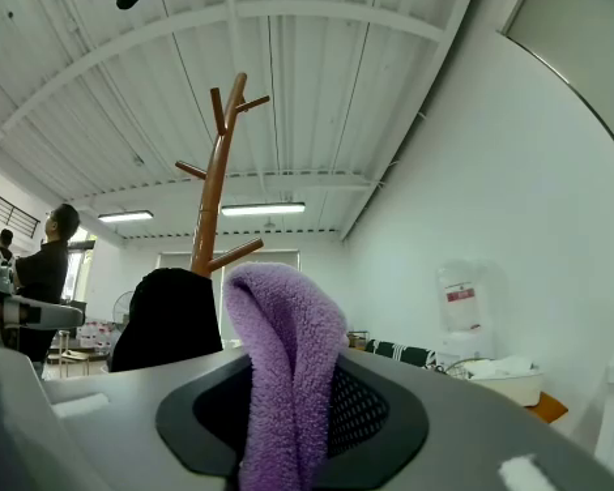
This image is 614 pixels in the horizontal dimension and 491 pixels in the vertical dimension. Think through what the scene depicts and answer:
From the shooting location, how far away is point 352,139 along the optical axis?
203.8cm

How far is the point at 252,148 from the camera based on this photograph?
80.57 inches

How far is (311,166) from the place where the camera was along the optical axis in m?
2.436

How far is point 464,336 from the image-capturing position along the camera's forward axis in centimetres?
101.2

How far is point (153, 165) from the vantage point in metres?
2.044

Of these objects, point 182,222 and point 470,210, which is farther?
point 182,222

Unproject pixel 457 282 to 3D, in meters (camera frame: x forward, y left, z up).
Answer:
(1.139, -1.011, -0.242)

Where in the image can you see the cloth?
(285, 405)

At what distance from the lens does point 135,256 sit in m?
3.853

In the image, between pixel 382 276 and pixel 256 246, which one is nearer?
pixel 256 246

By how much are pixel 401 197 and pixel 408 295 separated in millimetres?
1101

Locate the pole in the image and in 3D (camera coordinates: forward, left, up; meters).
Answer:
(213, 176), at (0.319, 0.164, 0.123)

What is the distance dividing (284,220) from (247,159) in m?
1.627

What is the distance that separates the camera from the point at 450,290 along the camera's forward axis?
116.0 cm

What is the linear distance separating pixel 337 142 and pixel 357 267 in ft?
7.238

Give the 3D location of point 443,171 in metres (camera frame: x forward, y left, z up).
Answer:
(1.459, -1.165, 0.631)

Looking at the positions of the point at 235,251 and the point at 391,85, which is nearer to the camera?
the point at 235,251

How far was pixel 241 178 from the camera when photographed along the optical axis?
2.473 meters

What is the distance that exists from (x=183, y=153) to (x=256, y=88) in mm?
1191
